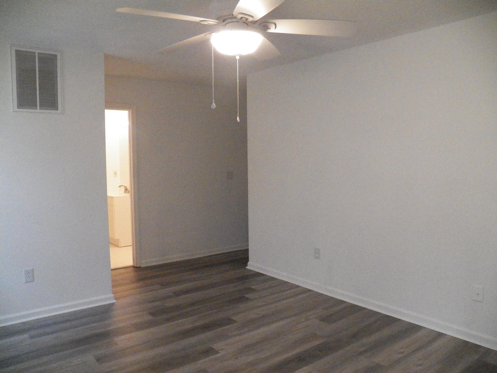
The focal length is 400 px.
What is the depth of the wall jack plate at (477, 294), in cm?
298.1
